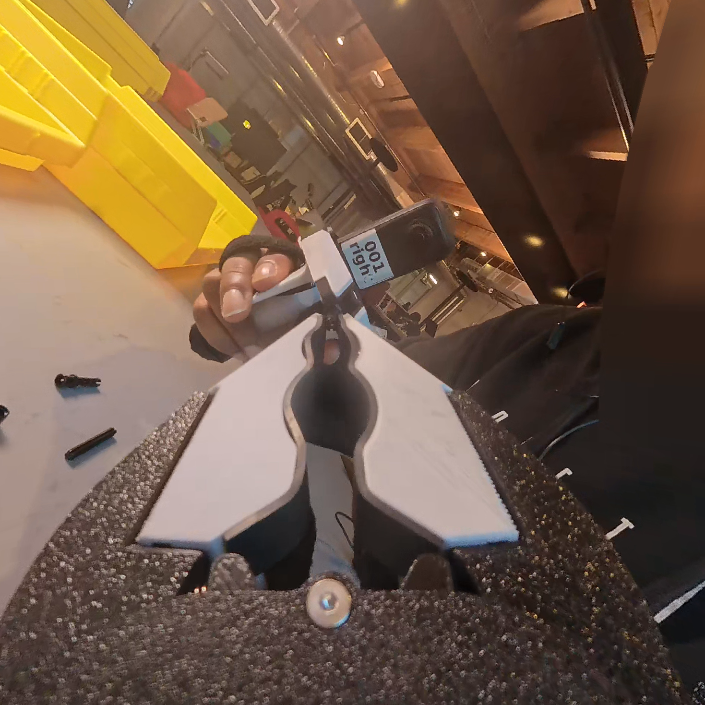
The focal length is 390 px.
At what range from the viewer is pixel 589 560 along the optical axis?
0.062 meters

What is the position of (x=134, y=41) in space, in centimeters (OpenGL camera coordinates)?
(-44.0, 62.4, -77.4)

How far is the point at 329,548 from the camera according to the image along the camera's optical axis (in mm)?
285

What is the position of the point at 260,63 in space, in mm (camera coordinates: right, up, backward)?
(-1192, 3696, -4991)

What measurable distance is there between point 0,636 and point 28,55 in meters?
0.475

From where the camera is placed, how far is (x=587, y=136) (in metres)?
3.489

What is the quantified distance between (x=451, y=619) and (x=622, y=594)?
28 mm

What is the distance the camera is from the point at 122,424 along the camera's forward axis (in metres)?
0.214

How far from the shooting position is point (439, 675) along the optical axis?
1.78 inches

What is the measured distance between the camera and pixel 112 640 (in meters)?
0.047

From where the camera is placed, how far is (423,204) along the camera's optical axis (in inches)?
10.89

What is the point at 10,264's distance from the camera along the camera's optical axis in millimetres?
240

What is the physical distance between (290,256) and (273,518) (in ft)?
0.647

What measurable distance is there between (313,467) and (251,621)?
1.070ft

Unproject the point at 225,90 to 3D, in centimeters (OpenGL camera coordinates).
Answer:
(-152.6, 310.5, -460.4)

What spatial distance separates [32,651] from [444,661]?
0.053m

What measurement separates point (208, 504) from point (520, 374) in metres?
0.325

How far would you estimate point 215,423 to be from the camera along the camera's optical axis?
0.280 ft
